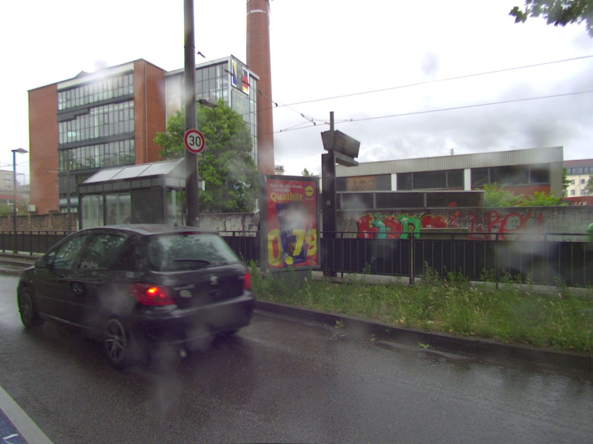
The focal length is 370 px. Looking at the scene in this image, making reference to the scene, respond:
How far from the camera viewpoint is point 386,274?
7.49 meters

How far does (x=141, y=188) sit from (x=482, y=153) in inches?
736

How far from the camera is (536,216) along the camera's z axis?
621 inches

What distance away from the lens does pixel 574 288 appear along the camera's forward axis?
518 cm

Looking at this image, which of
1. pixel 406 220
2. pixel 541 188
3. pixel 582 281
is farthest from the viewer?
pixel 541 188

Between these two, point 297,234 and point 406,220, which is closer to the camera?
point 297,234

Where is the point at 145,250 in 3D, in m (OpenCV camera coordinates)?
(-1.72, 0.32, 4.10)

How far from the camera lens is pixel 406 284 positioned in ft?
23.8

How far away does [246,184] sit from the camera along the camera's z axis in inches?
1331

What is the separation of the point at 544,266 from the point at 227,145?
28436 mm

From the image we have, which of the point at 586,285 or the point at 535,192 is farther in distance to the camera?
the point at 535,192

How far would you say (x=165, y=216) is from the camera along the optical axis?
33.8 ft

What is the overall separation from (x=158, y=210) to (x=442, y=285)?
300 inches

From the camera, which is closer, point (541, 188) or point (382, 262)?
point (382, 262)

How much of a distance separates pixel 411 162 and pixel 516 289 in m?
18.4

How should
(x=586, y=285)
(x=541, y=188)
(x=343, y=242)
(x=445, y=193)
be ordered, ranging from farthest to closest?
1. (x=541, y=188)
2. (x=445, y=193)
3. (x=343, y=242)
4. (x=586, y=285)

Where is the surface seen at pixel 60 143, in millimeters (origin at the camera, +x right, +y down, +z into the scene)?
(-27957, -9086, 42076)

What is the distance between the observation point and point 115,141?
38.1 meters

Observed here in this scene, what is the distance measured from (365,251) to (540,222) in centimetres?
1183

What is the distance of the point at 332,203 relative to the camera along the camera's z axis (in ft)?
26.5

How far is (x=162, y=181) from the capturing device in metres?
10.2

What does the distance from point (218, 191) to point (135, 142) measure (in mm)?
12767

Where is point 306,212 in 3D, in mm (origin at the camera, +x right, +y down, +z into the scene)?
(192, -179, 7517)
